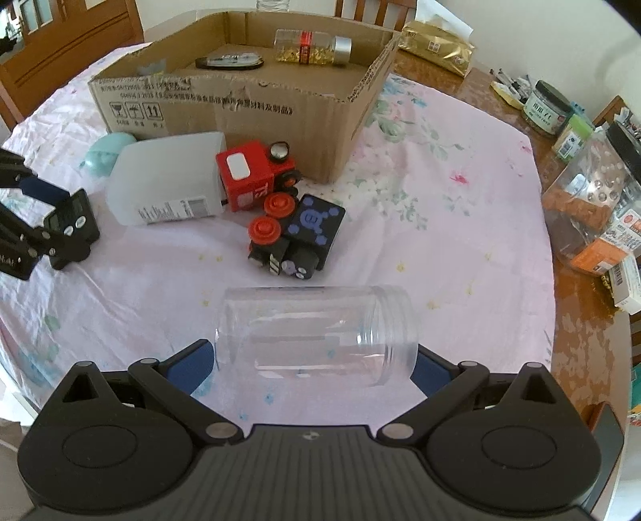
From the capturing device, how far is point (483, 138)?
284 mm

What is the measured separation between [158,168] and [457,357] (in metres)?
0.23

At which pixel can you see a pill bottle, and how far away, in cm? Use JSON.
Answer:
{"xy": [313, 46], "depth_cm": 27.1}

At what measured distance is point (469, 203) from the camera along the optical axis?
0.23 metres

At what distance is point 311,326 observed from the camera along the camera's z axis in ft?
0.39

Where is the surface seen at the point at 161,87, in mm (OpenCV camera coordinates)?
(-112, -141, 171)

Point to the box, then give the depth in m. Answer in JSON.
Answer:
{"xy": [240, 108], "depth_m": 0.176}

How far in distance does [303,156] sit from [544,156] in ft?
1.18

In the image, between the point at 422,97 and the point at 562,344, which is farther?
the point at 422,97

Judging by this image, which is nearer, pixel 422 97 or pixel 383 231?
pixel 383 231

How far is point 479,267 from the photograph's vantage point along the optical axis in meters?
0.20

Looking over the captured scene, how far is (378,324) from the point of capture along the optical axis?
0.12 m

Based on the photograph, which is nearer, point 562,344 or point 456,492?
point 456,492

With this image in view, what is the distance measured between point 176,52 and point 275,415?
390 millimetres

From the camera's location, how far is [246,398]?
152 mm

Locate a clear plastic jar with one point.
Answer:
(317, 333)

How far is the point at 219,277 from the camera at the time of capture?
18.2 centimetres

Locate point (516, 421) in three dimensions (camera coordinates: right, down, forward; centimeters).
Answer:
(4.7, 3.4, 5.0)

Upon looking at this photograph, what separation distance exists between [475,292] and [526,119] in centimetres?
38.2

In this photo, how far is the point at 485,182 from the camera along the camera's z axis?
24.6 cm

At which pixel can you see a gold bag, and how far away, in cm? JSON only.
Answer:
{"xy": [437, 46], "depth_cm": 35.3}
